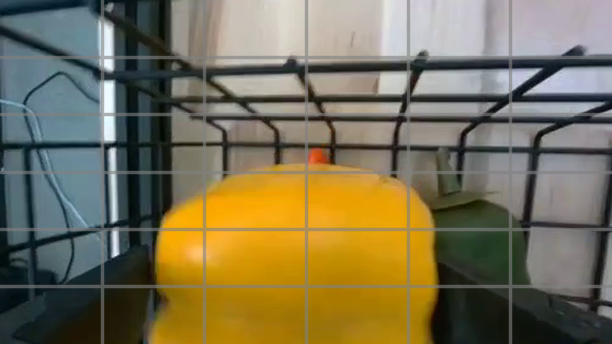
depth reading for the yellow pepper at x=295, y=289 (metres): 0.09
